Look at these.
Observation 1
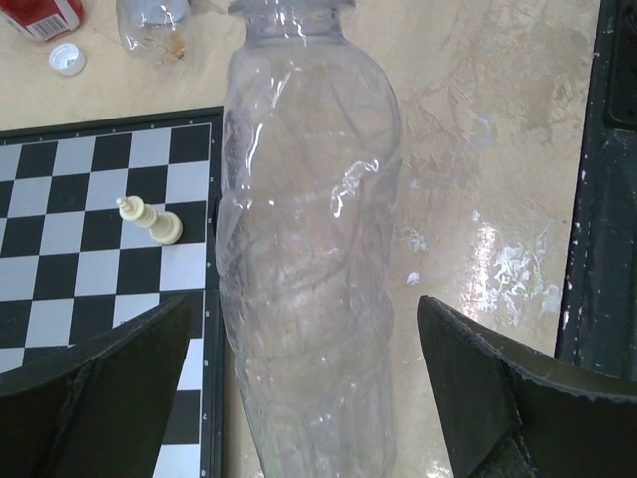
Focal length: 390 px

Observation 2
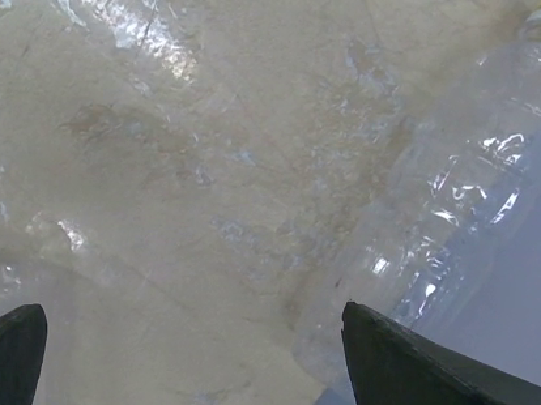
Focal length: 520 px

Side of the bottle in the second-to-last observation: left.
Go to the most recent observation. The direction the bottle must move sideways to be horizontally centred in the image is left.
